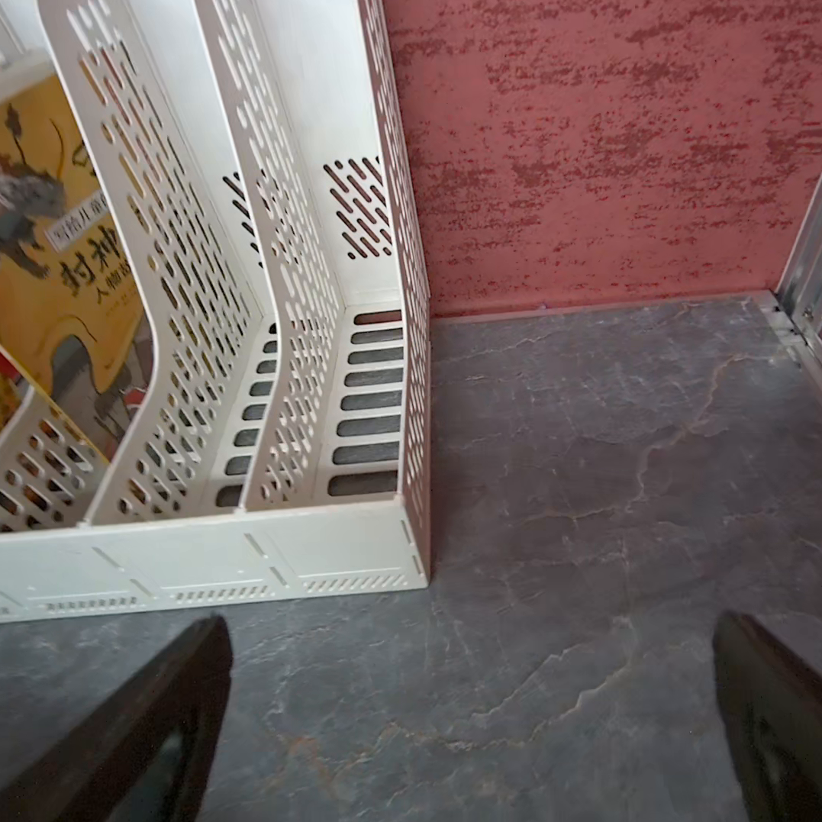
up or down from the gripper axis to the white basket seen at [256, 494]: Down.
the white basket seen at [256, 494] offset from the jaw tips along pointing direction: 14.9 centimeters.
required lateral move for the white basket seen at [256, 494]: Left.
